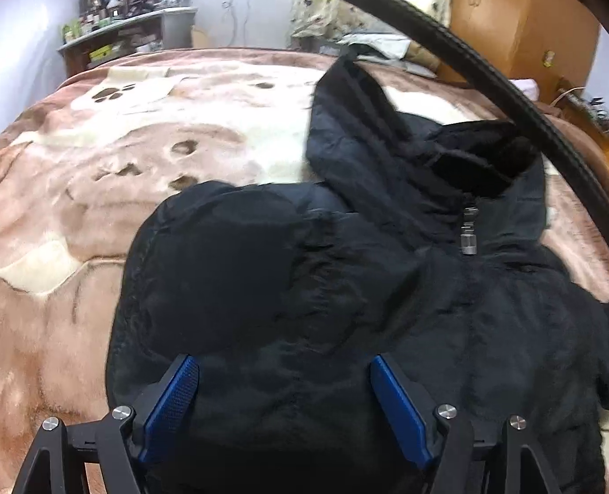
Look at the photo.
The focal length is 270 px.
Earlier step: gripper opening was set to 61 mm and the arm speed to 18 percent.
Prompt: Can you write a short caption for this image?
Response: A gripper with blue pads reaches toward a black jacket spread on a soft patterned blanket.

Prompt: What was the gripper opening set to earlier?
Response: The gripper opening was set to 61 mm.

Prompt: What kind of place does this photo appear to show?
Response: It looks like a room in a home, with a large bed or similar surface covered by a soft blanket.

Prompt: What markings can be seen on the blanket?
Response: The blanket has dark paw-print markings on pinkish-brown and cream patches.

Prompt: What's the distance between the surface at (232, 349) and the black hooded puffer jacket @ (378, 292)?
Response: Roughly 7.4 cm

